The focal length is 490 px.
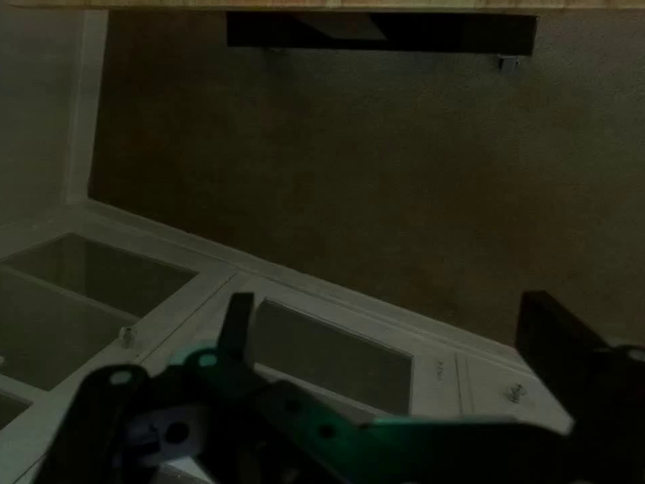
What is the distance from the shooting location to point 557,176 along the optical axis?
1.098m

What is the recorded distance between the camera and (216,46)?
1.183 metres

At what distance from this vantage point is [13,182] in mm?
1100

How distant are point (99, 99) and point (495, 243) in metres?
1.061

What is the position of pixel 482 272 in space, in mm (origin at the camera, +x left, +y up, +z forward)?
(-379, -73, 1200)

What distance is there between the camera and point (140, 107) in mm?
1276

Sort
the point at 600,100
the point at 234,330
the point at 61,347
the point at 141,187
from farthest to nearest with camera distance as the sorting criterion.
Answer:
the point at 141,187, the point at 600,100, the point at 61,347, the point at 234,330

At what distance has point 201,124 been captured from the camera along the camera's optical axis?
49.18 inches

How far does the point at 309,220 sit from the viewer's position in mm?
1258

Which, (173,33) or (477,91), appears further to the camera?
(173,33)

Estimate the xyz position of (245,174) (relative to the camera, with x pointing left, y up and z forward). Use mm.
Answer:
(199, 174, 1260)

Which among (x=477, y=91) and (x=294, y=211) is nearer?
(x=477, y=91)

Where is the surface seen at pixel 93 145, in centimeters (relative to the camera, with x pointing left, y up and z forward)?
(62.4, 26.3, 131.4)

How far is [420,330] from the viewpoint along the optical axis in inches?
48.40

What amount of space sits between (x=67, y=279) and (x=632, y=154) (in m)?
1.207

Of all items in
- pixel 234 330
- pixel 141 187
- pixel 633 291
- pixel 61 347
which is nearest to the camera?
pixel 234 330

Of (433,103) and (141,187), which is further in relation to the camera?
(141,187)

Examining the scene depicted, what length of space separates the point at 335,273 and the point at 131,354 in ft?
1.954

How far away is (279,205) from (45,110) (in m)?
0.590

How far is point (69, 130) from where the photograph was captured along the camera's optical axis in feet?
4.001

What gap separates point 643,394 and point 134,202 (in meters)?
1.402

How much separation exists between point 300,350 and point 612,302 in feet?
2.363

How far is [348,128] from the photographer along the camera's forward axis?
46.00 inches
